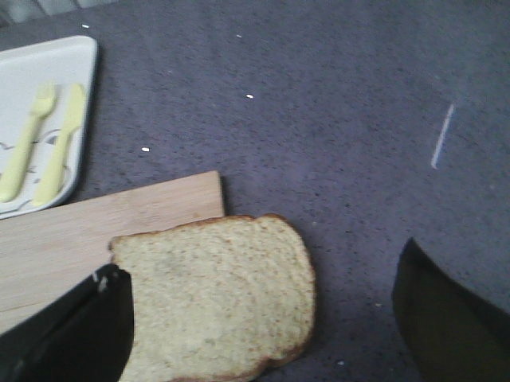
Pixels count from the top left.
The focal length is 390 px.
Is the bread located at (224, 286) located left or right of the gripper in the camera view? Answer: Left
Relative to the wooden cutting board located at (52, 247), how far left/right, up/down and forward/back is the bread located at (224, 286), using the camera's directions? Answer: Right by 14.9 centimetres, down by 1.8 centimetres, back by 5.8 centimetres
